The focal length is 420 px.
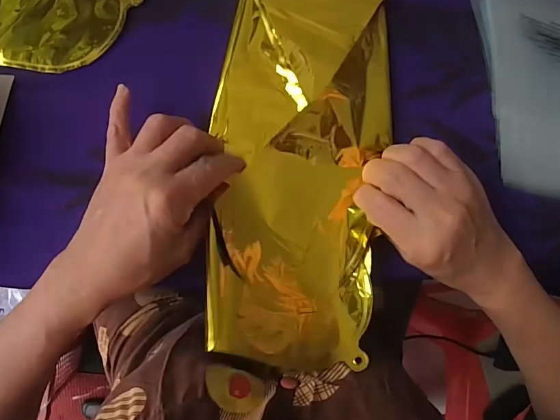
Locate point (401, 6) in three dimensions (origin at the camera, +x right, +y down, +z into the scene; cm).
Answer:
(11.7, -19.1, 35.1)

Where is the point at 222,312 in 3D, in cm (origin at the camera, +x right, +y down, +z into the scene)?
(-3.5, 6.3, 25.2)

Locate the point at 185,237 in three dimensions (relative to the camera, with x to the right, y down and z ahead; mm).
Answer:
(-61, 18, 267)

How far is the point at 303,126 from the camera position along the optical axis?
312 millimetres

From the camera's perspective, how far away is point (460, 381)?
0.705 metres

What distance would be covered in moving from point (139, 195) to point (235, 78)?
0.457 feet

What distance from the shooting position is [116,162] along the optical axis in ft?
0.871

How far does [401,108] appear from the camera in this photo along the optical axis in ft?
1.112

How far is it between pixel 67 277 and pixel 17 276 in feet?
0.305

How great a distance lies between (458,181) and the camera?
10.64 inches

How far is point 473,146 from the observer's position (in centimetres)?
34.1

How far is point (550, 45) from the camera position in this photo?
14.14 inches

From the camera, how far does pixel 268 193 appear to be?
0.309 meters

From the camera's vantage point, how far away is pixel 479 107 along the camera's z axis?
0.346 m
